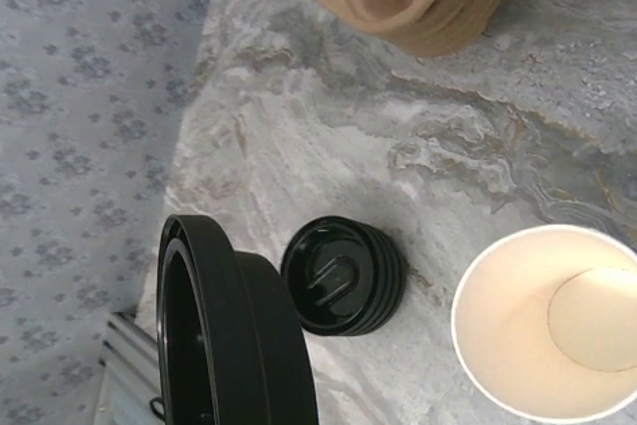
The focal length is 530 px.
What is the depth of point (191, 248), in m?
0.111
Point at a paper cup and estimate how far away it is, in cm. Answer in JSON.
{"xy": [561, 310], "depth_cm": 32.2}
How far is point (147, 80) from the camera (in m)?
0.656
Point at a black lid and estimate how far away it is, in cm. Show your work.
Location: (343, 269)
Edge pixels: (344, 218), (344, 334)
Size in the image = 334 - 218 = 116 px
True size ≈ 8.5 cm
Distance from the camera = focal length × true size / size in the image = 530 × 8.5 / 116 = 38.8 cm
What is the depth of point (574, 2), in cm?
32.5
